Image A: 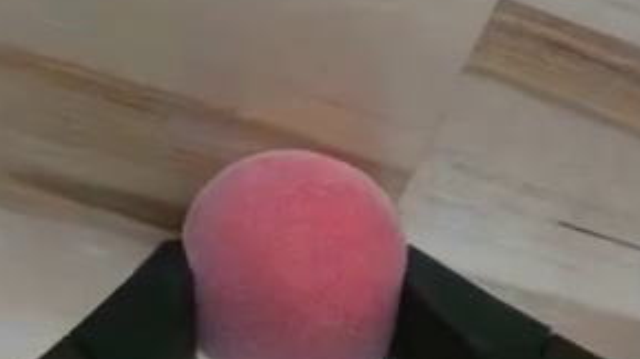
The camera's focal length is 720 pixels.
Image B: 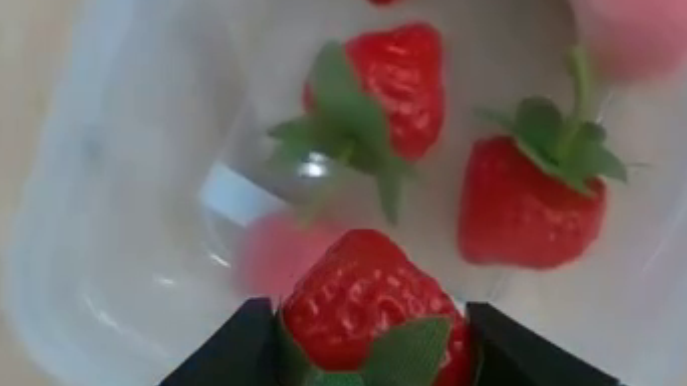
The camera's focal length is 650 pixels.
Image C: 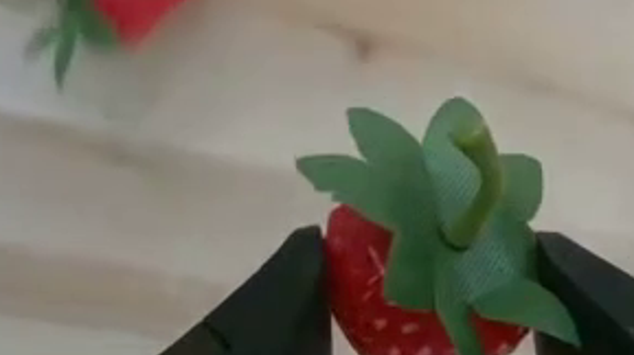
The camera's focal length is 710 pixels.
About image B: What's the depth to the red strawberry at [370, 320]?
9.4 centimetres

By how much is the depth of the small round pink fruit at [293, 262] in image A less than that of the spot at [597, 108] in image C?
11.5 centimetres

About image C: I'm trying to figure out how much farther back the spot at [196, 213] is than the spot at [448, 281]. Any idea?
13.5 centimetres

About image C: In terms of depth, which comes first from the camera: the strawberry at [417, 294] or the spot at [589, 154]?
the strawberry at [417, 294]

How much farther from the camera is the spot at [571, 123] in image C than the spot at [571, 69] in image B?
5.9 centimetres

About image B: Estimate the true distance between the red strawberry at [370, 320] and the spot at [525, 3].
9.7 centimetres

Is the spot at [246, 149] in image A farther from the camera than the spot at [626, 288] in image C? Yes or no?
yes

